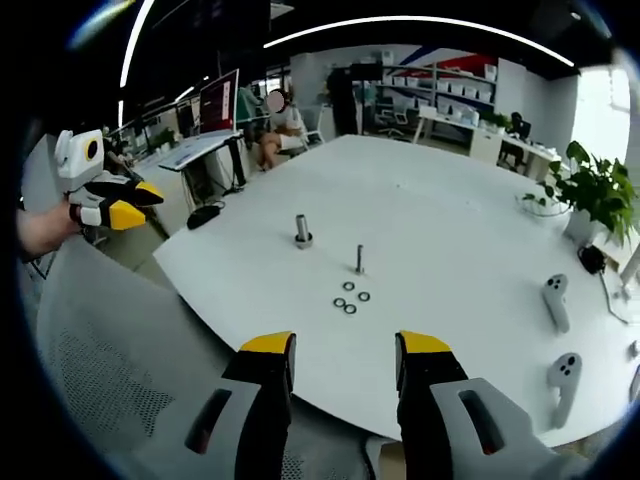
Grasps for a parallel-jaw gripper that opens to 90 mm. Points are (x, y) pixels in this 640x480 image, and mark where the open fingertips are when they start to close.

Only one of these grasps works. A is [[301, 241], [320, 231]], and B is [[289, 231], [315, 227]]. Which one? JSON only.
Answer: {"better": "B", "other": "misses"}

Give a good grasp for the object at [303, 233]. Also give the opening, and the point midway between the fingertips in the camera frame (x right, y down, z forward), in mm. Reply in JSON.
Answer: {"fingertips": [[294, 236], [311, 225]], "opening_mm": 42, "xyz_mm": [-60, -20, 390]}

